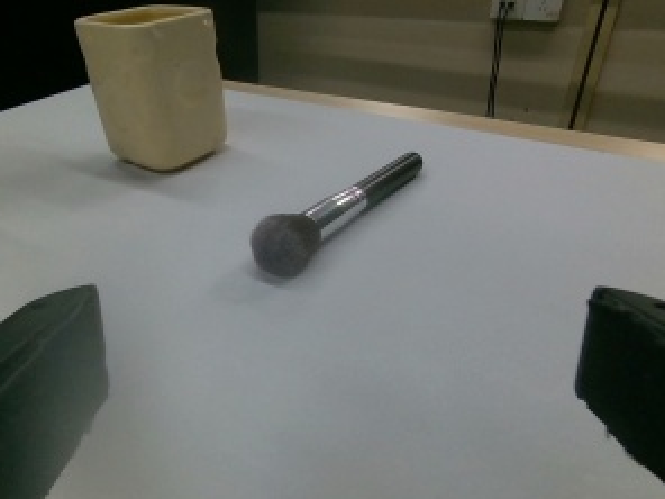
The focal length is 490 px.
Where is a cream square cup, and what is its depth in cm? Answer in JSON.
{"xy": [149, 46], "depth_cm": 32.9}
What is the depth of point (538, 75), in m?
1.322
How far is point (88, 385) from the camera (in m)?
0.078
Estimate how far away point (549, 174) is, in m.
0.348
